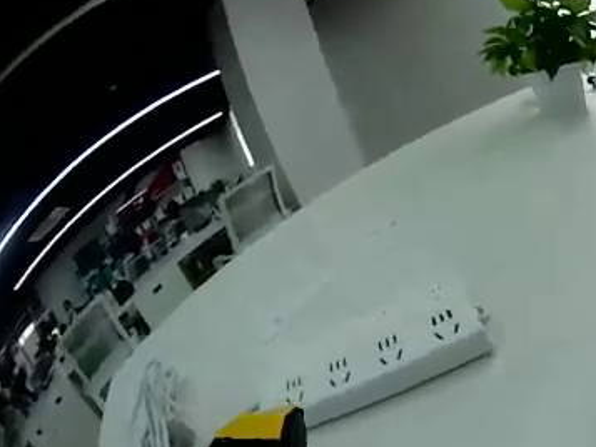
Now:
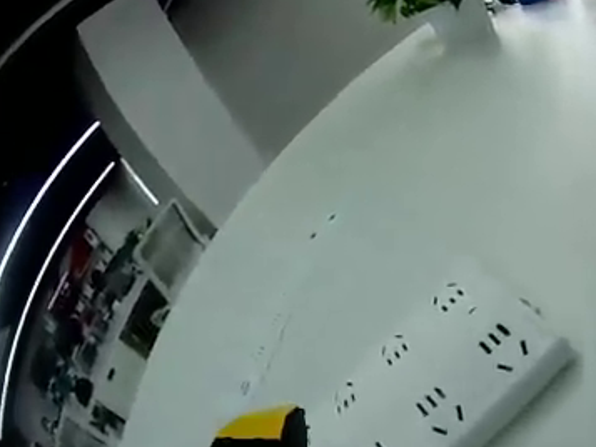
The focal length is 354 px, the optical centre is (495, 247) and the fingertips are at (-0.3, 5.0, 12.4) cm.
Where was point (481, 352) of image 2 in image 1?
[430, 323]
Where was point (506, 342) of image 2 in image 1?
[447, 322]
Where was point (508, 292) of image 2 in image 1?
[468, 298]
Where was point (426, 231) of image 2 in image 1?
[448, 252]
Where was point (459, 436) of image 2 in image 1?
[394, 368]
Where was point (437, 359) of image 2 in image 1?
[405, 319]
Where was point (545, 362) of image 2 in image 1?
[465, 343]
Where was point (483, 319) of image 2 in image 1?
[441, 304]
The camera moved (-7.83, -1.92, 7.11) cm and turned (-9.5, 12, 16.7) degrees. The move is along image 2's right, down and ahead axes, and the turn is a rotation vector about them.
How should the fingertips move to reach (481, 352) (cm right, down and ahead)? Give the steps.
In image 1: (430, 323)
Lens distortion: small
Corrected for the turn = (430, 323) rotated by (9.5, -12, -16.7) degrees = (370, 293)
Parallax in x = 370 - 481 = -111 px
Pixels from centre = 370 - 495 = -125 px
Depth = (focal length * move right - pixels from centre * move ahead) / parallax = (354 * (-7.83) - (-125) * 7.11) / (-111) = (-2771.82 - (-888.75)) / (-111) = -1883.07 / (-111) = 17.0 cm
Right of the camera ~ -0.7 cm
Down from the camera ~ 5.2 cm
From the fingertips = (right, down, depth) - fingertips = (-0.7, 5.2, 17.0) - (-0.3, 5.0, 12.4) = (-0.4, 0.2, 4.6) cm
Between the fingers? no
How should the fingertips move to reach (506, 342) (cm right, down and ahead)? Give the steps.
In image 1: (447, 322)
Lens distortion: small
Corrected for the turn = (447, 322) rotated by (9.5, -12, -16.7) degrees = (387, 287)
Parallax in x = 387 - 506 = -119 px
Pixels from centre = 387 - 495 = -108 px
Depth = (focal length * move right - pixels from centre * move ahead) / parallax = (354 * (-7.83) - (-108) * 7.11) / (-119) = (-2771.82 - (-767.88)) / (-119) = -2003.94 / (-119) = 16.8 cm
Right of the camera = (x - centre x) * depth / focal length = (506 - 495) * 16.8 / 354 = 0.5 cm
Down from the camera = (y - centre y) * depth / focal length = (342 - 247) * 16.8 / 354 = 4.5 cm
From the fingertips = (right, down, depth) - fingertips = (0.5, 4.5, 16.8) - (-0.3, 5.0, 12.4) = (0.8, -0.5, 4.4) cm
Between the fingers? no
